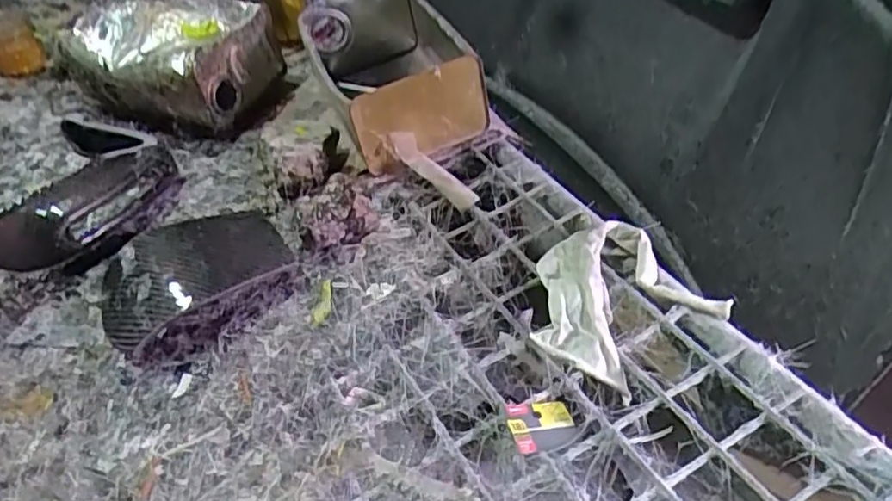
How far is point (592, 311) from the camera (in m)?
0.57
